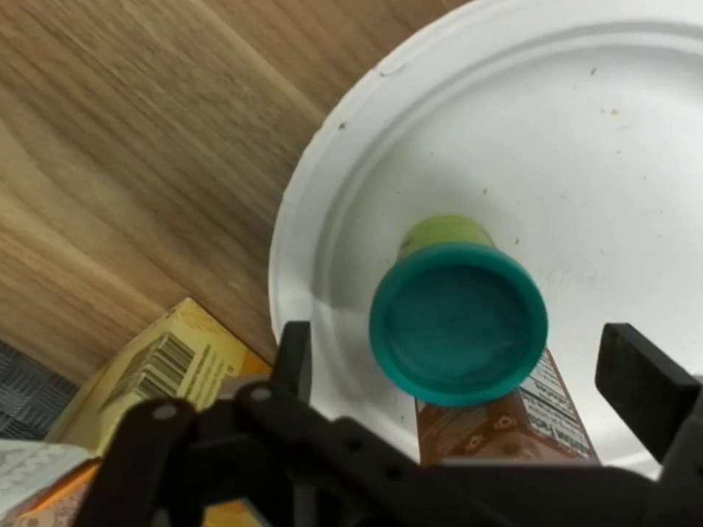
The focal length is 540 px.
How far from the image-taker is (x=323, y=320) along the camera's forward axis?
208 millimetres

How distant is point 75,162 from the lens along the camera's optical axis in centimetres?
19.3

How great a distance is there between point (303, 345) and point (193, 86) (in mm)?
97

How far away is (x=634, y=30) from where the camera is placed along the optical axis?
0.151 m

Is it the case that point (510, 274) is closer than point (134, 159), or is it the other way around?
point (510, 274)

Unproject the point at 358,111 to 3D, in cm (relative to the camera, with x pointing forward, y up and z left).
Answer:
(16.5, 4.7, -0.2)

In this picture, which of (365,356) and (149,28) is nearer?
(149,28)

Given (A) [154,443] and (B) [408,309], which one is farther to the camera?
(B) [408,309]

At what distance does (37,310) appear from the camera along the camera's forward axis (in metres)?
0.226

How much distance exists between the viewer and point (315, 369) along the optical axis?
214 millimetres

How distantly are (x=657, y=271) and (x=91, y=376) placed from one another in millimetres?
238

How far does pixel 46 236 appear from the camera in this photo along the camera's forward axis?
20.8 centimetres

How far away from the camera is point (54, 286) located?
219 mm

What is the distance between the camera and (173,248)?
0.684 ft

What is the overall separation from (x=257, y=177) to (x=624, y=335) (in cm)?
12.8

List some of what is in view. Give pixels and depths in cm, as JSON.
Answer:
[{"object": "yellow carton", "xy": [203, 388], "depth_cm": 19.4}, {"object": "barcode", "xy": [167, 363], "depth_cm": 18.7}, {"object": "teal-lidded tub", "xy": [458, 325], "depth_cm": 15.1}]

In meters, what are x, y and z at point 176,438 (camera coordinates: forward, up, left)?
(0.099, -0.032, 0.032)

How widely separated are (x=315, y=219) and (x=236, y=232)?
0.123 ft
